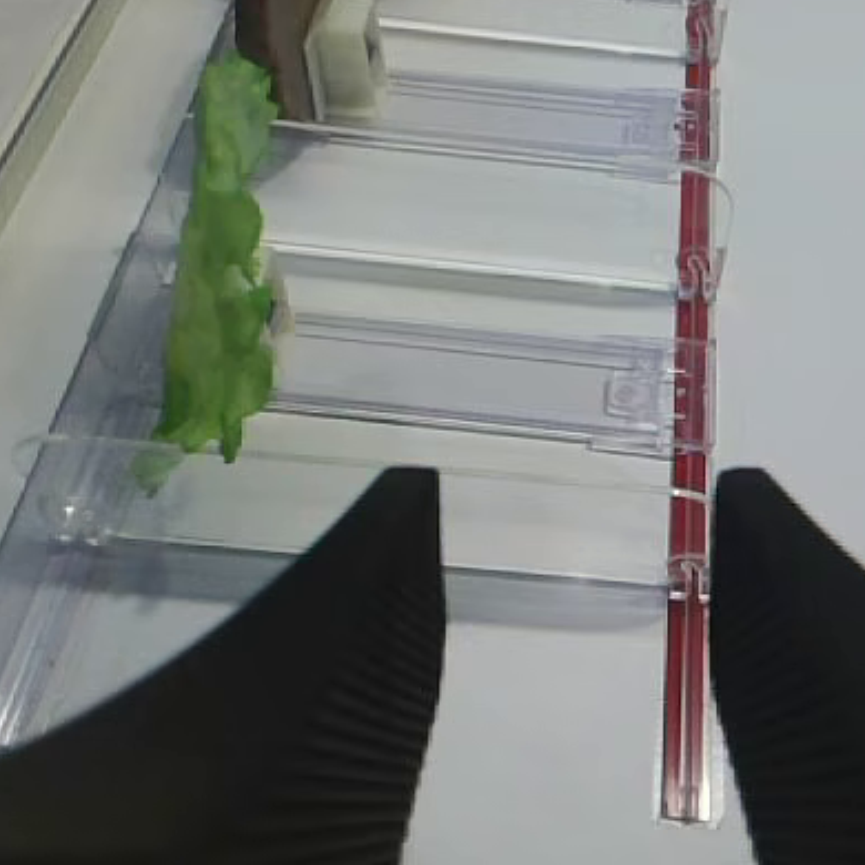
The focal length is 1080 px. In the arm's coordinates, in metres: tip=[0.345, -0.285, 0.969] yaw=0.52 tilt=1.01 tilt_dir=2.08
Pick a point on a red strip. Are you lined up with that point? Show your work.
Red strip: pixel (695, 242)
Spot straight below the gripper: (570, 826)
Error right in the picture ≈ 0.042 m
Error up in the picture ≈ 0.186 m
Picture right, in the arm's axes = (cos(yaw), sin(yaw)) = (cos(0.52), sin(0.52)) = (0.868, 0.497)
Picture up, in the arm's axes = (-sin(yaw), cos(yaw)) = (-0.497, 0.868)
Move = error right * picture right + error up * picture up = 0.042 * (0.868, 0.497) + 0.186 * (-0.497, 0.868) = (-0.056, 0.182) m
New position = tip + move = (0.345, -0.285) + (-0.056, 0.182) = (0.289, -0.103) m
Distance to move = sqrt((-0.056)^2 + 0.182^2) = 0.190 m
Lined up (within 0.02 m)? 0.190 >= 0.02, so no
